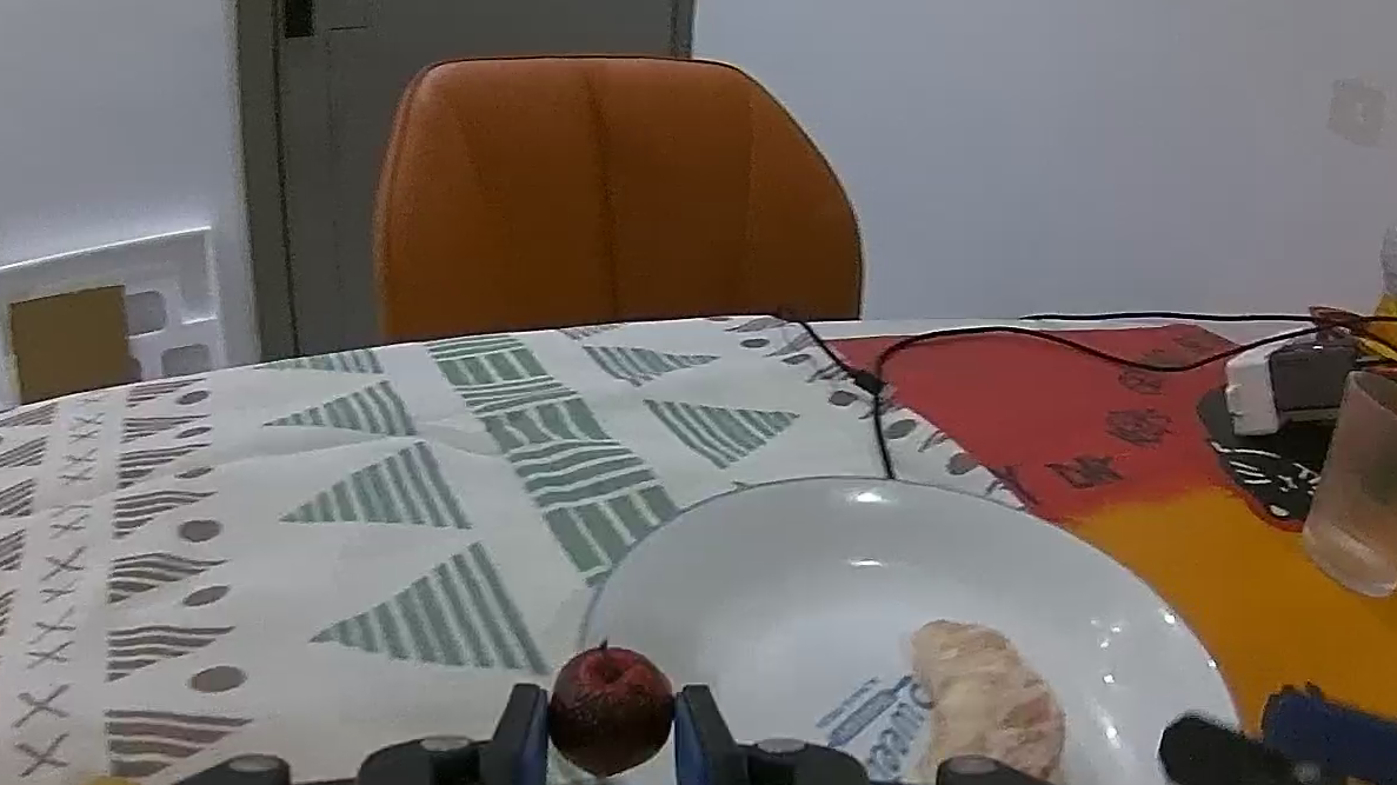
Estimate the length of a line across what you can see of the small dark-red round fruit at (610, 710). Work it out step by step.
True size ≈ 2.3 cm
Edge pixels: (597, 777), (623, 649)
Size in the image = √((623 - 597)² + (777 - 649)²) = 131 px
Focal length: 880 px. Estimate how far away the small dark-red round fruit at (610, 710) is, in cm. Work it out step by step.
Distance from the camera = focal length · true size / size in the image = 880 · 2.3 / 131 = 15.5 cm
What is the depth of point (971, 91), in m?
0.97
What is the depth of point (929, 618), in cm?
29.8
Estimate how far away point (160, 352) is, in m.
1.50
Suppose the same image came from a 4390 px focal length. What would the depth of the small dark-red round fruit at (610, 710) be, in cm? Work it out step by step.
Distance from the camera = focal length · true size / size in the image = 4390 · 2.3 / 131 = 77.1 cm
